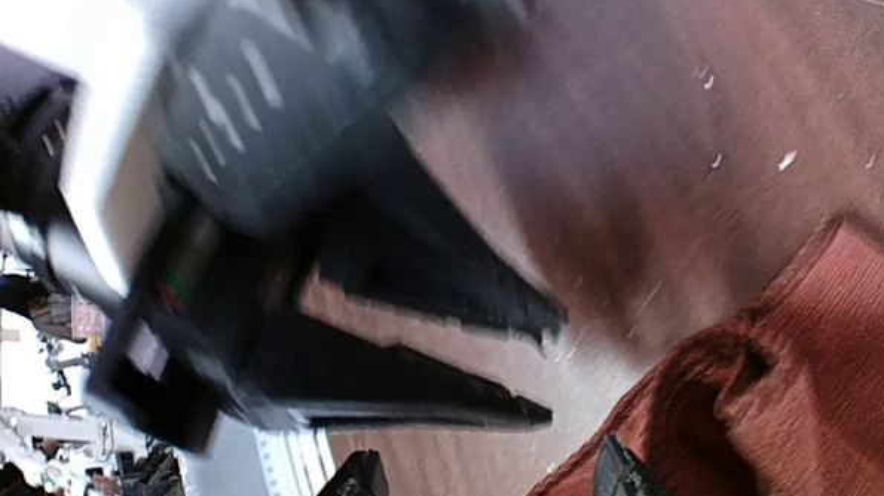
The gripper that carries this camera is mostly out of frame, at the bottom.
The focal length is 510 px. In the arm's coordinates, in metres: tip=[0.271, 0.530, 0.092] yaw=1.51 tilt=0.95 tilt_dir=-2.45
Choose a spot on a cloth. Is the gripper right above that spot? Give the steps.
Cloth: pixel (794, 423)
Going straight down, the gripper lands at: (630, 424)
Gap right in the picture ≈ 0.055 m
Gap up in the picture ≈ 0.009 m
Picture right, in the arm's axes = (cos(yaw), sin(yaw)) = (cos(1.51), sin(1.51)) = (0.061, 0.998)
Picture up, in the arm's axes = (-sin(yaw), cos(yaw)) = (-0.998, 0.061)
Move = gap right × picture right + gap up × picture up = 0.055 × (0.061, 0.998) + 0.009 × (-0.998, 0.061) = (-0.006, 0.055) m
Goal = tip + move = (0.271, 0.530) + (-0.006, 0.055) = (0.265, 0.585) m
Distance to move = √((-0.006)² + 0.055²) = 0.055 m
Lined up (within 0.02 m)? 0.055 ≥ 0.02, so no
